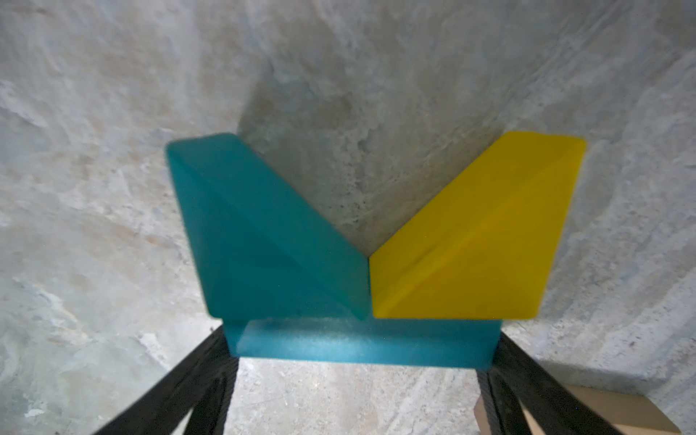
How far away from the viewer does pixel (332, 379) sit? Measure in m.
0.11 meters
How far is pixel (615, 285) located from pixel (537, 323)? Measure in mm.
32 millimeters
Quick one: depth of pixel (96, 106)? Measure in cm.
8 centimeters
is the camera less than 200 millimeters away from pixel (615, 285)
yes
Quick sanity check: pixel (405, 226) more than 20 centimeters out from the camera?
no
